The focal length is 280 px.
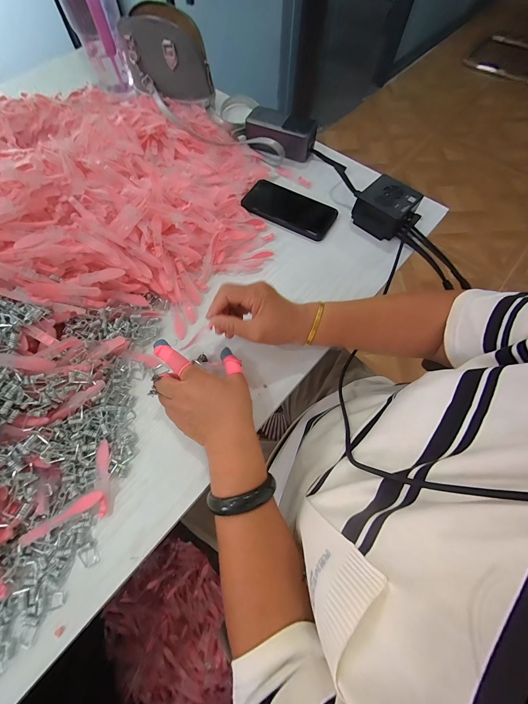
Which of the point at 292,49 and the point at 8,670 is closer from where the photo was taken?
the point at 8,670

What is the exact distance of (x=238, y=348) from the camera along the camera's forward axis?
0.38 meters

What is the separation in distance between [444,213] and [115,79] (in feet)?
2.49

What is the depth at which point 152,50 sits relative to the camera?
504 millimetres

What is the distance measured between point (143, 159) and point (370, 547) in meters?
0.65

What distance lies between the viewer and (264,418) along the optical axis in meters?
0.35

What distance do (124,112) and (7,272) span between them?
0.43 metres

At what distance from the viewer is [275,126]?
491 mm

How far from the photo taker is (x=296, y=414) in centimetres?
55.7

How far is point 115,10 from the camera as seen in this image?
650mm

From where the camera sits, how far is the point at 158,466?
1.067 feet

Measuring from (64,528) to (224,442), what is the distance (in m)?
0.20

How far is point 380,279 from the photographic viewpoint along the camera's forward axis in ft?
1.41

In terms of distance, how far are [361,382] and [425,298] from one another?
0.592ft

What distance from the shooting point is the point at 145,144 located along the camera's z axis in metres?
0.51

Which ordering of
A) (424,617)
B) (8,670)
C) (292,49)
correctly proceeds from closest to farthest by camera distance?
(424,617) → (8,670) → (292,49)

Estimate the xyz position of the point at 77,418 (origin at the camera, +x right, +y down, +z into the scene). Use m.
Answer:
(-0.219, 0.077, 0.318)

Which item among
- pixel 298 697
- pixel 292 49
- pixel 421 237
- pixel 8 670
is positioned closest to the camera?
pixel 298 697

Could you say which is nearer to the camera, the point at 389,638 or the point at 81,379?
the point at 389,638

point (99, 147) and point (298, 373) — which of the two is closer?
point (298, 373)

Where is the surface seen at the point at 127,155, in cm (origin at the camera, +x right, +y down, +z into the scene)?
(-25.2, -36.2, 48.4)

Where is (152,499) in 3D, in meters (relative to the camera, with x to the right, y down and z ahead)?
(-0.127, 0.166, 0.314)

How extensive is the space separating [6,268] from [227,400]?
303 millimetres
